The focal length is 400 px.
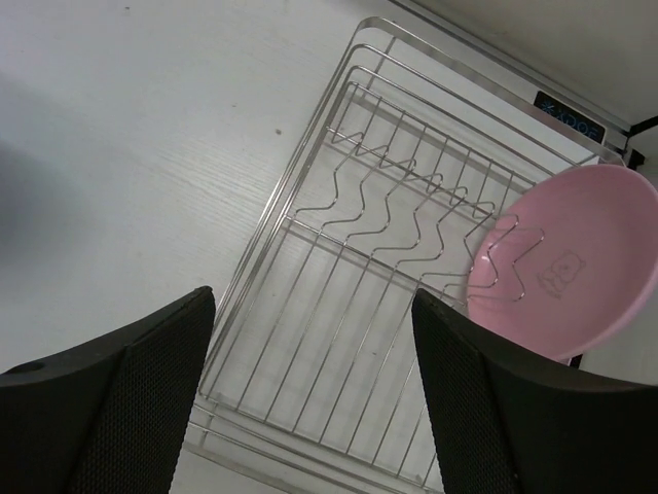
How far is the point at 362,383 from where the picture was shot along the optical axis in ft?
1.432

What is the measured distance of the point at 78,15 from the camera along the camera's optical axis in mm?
415

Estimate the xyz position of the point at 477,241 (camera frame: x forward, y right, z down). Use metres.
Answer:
(0.476, 0.176, -0.014)

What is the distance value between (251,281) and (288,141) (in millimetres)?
159

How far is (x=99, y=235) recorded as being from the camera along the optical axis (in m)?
0.400

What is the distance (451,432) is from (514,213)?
38.8 centimetres

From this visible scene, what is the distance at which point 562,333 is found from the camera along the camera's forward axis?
330 millimetres

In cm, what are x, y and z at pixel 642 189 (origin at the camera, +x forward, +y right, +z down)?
(31.4, 24.7, -5.0)

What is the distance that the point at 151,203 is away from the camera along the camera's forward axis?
16.24 inches

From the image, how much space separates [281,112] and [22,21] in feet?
0.894

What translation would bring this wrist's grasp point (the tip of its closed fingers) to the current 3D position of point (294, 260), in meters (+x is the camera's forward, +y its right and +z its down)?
(0.285, -0.031, -0.008)

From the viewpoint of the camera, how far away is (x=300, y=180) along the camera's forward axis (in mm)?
444

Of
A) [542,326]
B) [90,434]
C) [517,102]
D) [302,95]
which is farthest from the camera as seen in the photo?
[517,102]

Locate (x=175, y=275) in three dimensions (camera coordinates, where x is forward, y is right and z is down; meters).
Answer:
(0.411, -0.157, 0.023)

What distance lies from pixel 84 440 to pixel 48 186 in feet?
1.356

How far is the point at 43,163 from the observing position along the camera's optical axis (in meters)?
0.396

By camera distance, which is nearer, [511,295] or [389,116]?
[511,295]

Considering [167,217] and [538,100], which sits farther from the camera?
[538,100]

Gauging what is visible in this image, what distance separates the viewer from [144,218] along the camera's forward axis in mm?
410

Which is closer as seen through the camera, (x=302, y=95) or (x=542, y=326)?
(x=542, y=326)

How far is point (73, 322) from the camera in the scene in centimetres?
38.8

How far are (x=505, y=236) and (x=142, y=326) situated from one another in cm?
41.4

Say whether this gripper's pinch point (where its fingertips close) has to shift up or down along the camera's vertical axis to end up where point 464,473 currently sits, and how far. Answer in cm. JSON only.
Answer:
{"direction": "down", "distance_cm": 3.4}

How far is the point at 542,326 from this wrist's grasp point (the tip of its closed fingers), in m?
0.285

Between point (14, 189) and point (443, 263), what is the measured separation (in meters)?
0.453

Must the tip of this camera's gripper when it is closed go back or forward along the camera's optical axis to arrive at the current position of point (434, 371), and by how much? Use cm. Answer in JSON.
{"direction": "back", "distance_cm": 3.3}

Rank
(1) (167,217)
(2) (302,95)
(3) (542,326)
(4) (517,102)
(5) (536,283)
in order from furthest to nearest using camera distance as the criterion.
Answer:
(4) (517,102) > (2) (302,95) > (1) (167,217) > (5) (536,283) > (3) (542,326)
